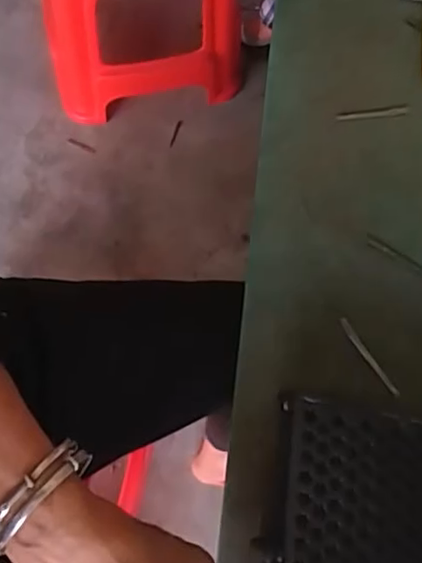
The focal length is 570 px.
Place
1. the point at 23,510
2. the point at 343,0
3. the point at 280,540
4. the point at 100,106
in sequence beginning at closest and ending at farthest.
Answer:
the point at 23,510 → the point at 280,540 → the point at 343,0 → the point at 100,106

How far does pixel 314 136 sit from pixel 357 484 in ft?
0.965

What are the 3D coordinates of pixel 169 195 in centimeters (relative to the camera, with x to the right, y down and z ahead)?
(-8.4, -18.0, 114.0)

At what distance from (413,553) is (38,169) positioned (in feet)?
3.279

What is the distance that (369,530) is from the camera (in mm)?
366

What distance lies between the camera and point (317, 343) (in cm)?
46.5

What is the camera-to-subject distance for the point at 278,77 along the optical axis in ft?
1.748

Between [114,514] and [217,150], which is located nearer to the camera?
[114,514]

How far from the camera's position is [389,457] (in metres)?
0.378

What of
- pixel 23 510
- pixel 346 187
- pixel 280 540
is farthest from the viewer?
pixel 346 187

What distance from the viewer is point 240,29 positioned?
3.905 feet

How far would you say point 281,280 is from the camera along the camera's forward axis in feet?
1.570

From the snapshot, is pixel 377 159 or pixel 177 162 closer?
pixel 377 159

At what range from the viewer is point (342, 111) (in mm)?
532

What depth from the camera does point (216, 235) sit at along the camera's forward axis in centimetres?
111.0

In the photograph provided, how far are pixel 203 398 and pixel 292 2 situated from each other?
1.325 ft

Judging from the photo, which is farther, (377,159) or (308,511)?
(377,159)

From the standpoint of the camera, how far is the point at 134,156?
1166mm

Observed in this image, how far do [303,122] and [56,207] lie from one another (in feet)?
2.418

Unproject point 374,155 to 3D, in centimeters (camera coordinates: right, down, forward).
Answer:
(14.7, -11.6, 52.0)

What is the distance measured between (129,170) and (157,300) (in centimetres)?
64.7

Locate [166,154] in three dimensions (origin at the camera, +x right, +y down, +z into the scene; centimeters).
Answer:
(-9.5, -27.4, 117.7)

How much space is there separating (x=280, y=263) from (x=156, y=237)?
2.168ft
